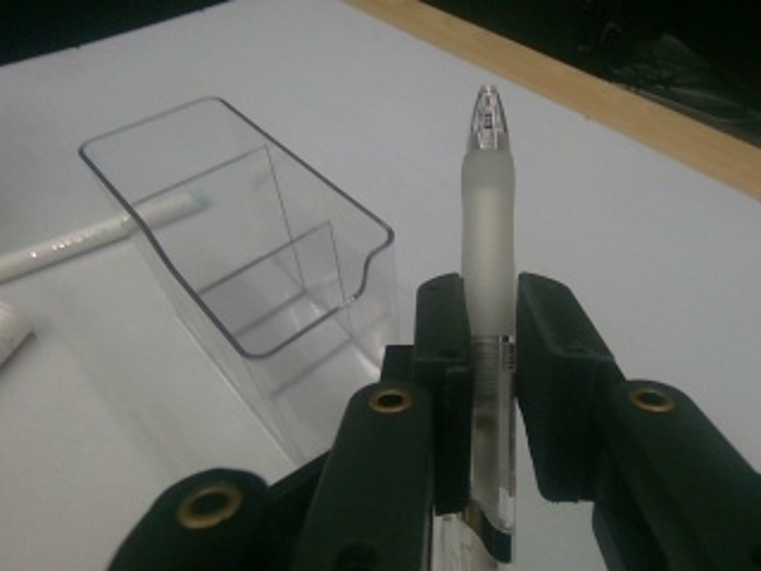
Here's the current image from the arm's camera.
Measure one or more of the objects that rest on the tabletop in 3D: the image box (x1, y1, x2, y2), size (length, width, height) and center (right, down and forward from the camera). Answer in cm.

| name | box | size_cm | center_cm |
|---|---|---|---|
| clear plastic container | [81, 98, 397, 464] | [13.1, 6.7, 9.9] | [-5.3, -0.1, 23.2] |

